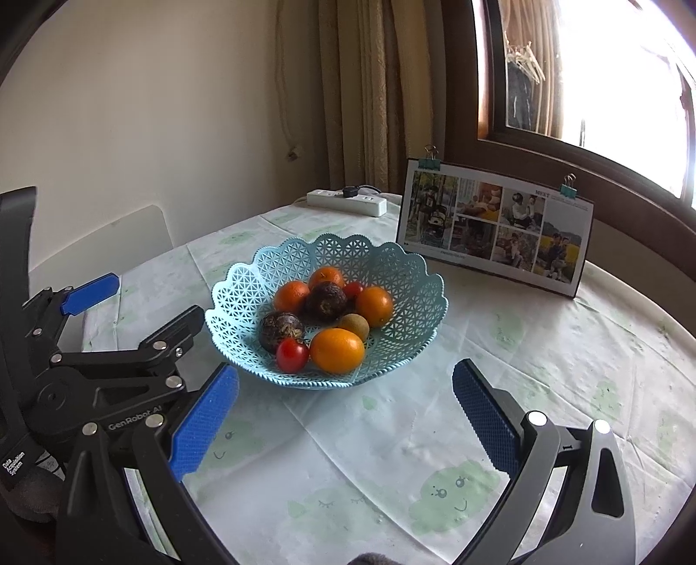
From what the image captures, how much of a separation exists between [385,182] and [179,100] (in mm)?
687

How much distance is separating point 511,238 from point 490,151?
1.611 ft

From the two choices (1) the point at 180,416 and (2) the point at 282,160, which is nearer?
(1) the point at 180,416

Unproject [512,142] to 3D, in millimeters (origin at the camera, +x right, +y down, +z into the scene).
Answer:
(522, -452, 628)

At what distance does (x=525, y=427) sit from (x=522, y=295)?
29.8 centimetres

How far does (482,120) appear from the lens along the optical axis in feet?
2.017

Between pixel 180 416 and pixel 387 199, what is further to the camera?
pixel 387 199

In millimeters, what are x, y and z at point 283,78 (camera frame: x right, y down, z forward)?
(-203, -681, 658)

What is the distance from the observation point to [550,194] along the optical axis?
26.9 centimetres

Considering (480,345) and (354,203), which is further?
(354,203)

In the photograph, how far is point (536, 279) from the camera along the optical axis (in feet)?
1.008

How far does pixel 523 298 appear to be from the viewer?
29.3 centimetres

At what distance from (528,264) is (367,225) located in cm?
29.1

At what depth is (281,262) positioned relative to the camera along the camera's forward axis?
309 mm

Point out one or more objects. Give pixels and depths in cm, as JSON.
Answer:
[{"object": "kiwi", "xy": [353, 326], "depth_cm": 23.5}]

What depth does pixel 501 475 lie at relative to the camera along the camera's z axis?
0.427 ft

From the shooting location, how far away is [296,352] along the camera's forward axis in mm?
202

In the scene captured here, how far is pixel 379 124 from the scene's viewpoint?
2.228 ft
